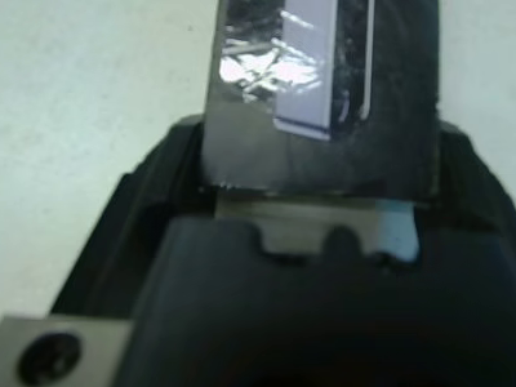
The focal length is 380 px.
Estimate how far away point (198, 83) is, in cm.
12.5
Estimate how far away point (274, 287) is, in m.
0.05
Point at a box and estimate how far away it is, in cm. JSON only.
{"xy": [321, 106], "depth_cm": 9.0}
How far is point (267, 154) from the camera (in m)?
0.09
